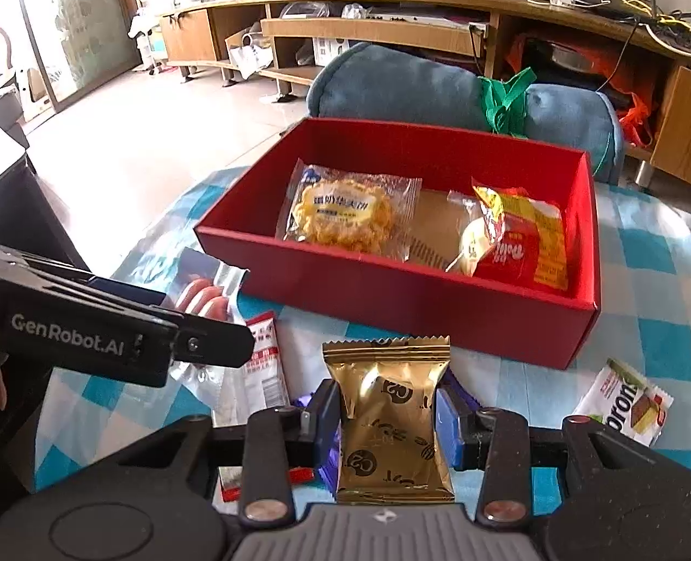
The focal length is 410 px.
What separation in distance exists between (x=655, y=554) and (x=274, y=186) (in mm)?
375

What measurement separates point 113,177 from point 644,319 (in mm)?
1393

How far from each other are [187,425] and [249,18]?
5.604 feet

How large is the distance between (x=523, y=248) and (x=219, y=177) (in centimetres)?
35.6

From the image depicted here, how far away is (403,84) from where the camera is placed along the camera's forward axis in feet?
1.31

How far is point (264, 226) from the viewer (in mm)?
366

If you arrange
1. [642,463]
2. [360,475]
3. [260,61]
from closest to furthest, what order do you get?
[642,463]
[360,475]
[260,61]

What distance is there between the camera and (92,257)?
34.21 inches

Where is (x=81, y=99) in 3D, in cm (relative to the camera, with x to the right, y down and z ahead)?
(-177.0, -119.4, 207.0)

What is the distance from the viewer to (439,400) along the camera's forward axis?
11.9 cm

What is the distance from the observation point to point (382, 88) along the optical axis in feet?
1.28

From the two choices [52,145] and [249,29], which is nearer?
[249,29]

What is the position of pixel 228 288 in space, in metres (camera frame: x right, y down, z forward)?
(-0.061, 0.004, 0.207)

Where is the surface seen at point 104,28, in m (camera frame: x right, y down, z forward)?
(-1.656, -1.685, 1.972)

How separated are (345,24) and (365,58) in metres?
0.61

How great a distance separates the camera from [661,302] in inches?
10.19

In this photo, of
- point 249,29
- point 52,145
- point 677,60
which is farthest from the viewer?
point 52,145

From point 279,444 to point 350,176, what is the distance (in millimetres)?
277

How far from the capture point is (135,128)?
4.596ft

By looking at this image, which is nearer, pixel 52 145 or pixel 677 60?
pixel 677 60

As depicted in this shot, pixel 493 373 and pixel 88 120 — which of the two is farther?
pixel 88 120

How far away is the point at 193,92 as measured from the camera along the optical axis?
1.53 m

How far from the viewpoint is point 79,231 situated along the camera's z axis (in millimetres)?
972
